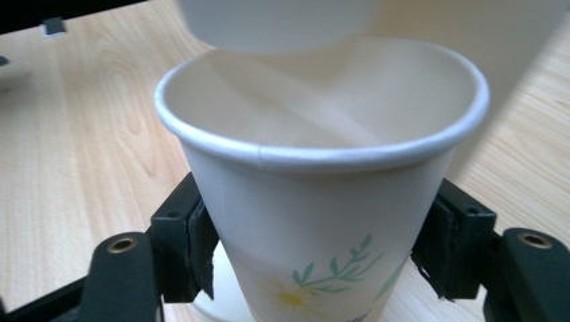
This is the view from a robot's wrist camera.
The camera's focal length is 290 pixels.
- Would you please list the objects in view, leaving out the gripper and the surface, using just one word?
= Cups
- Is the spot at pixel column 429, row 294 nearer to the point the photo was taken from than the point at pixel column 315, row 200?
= no
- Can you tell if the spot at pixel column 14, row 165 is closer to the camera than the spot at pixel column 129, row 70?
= yes
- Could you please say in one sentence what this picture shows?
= A white paper cup with a floral print is positioned between two black gripper fingers above a light wood-grain surface.
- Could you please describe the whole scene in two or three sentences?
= A white paper cup decorated with green leaves and a yellow flower sits between the black fingers of a gripper. A blurry white object is partly visible above its rim, and another white, rounded shape shows beneath it. The surface around them has a pale wood grain, with a dark area in the top left corner.
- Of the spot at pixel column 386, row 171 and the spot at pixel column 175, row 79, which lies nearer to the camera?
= spot at pixel column 386, row 171
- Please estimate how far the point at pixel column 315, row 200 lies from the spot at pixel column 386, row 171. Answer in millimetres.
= 12
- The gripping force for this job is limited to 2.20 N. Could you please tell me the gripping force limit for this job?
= 2.20 N
